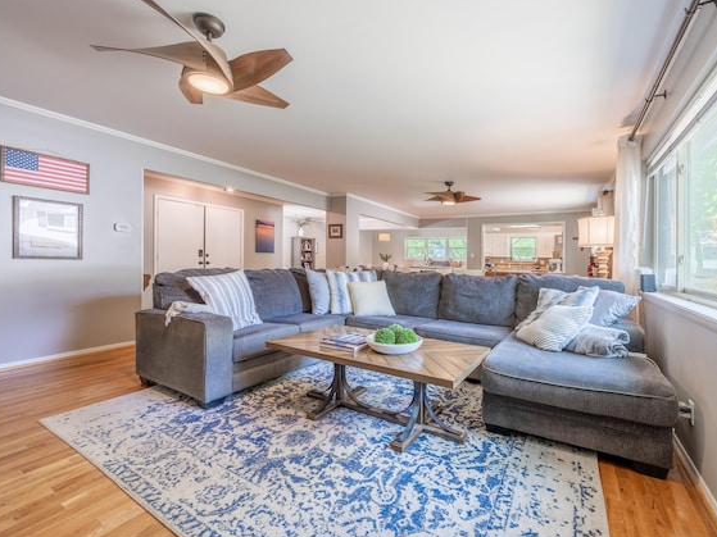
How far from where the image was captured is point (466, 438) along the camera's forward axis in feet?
6.40

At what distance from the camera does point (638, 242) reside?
2.94 meters

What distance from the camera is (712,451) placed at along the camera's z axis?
1384 millimetres

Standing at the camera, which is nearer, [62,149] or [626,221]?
[626,221]

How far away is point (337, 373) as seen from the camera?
2.39 metres

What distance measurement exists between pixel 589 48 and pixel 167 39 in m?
2.68

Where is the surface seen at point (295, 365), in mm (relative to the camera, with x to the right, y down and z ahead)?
(-547, 869, 3080)

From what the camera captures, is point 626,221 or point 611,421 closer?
point 611,421

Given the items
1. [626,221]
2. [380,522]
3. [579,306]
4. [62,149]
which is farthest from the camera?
[62,149]

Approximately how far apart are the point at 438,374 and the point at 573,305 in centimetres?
144

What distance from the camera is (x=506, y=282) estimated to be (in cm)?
327

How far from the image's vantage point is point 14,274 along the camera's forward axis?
3.38 m

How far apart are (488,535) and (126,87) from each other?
3.78 m

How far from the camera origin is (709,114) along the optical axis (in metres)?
1.82

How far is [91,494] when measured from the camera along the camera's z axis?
5.20 ft

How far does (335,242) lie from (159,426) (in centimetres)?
495

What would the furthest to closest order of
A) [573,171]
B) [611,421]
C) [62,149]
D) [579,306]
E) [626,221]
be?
[573,171] → [62,149] → [626,221] → [579,306] → [611,421]

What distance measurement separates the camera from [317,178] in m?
5.73

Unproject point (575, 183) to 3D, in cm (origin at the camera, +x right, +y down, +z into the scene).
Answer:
(369, -143, 561)

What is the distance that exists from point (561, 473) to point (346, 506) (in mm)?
1058

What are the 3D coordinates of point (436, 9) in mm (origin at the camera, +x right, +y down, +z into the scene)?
(427, -1394, 1829)

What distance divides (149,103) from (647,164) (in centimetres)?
454

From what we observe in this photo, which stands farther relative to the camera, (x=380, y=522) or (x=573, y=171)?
(x=573, y=171)
